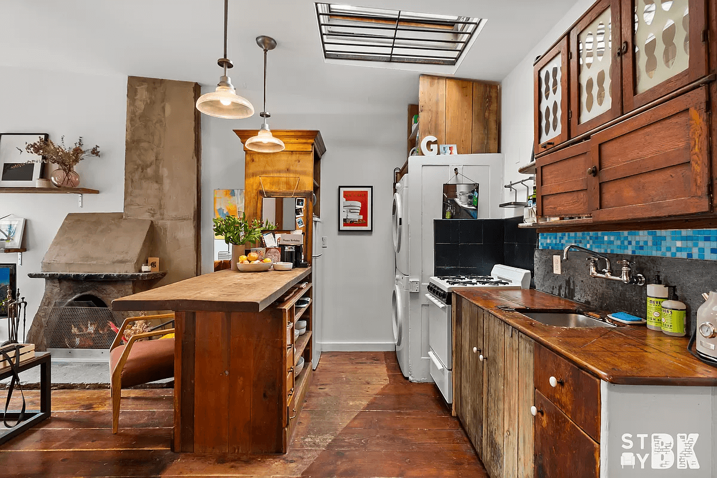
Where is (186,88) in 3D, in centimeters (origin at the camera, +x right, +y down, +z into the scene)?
(-182, -160, 394)

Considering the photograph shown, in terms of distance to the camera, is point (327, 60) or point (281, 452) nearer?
point (281, 452)

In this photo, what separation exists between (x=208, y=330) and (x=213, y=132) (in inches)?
106

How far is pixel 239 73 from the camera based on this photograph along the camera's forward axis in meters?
3.59

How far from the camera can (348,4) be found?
2301 mm

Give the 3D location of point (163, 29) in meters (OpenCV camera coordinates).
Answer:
(-1.54, -1.65, 2.92)

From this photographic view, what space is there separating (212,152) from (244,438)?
3.02m

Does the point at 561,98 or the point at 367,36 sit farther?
the point at 367,36

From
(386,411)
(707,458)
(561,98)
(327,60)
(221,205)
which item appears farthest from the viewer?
(221,205)

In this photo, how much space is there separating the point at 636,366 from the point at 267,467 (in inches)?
72.6

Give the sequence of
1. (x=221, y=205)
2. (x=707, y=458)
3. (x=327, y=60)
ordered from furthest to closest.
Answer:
(x=221, y=205), (x=327, y=60), (x=707, y=458)

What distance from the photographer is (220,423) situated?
2146mm

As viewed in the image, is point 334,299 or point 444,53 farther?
point 334,299

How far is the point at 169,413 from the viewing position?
2697 millimetres

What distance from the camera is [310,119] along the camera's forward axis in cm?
414

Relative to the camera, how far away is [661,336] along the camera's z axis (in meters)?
1.40

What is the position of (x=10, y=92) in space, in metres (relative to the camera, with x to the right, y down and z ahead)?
(-3.74, -1.57, 3.98)

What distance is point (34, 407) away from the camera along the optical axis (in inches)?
107

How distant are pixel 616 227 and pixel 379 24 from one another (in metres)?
2.12

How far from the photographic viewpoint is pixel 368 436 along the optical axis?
7.71 ft

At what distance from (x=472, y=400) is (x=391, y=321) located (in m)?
1.95

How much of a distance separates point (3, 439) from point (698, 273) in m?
3.68

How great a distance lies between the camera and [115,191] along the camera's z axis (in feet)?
13.1
